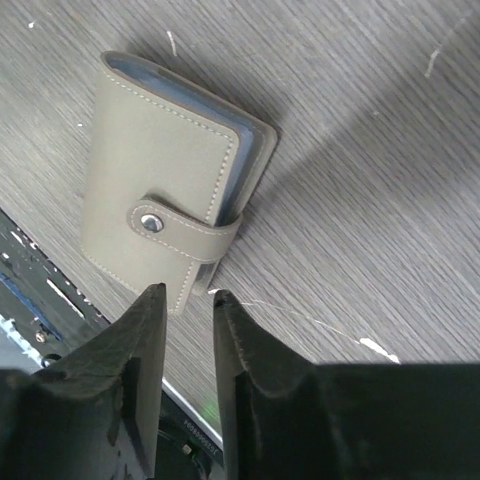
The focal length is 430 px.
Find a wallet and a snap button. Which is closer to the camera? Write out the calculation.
Wallet: at (182, 147), depth ≈ 16.3 cm
Snap button: at (153, 225), depth ≈ 18.5 cm
Comparison: 16.3 < 18.5
Closer to the camera: wallet
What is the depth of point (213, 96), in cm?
17.4
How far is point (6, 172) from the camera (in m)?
0.268
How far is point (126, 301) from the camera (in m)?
0.278
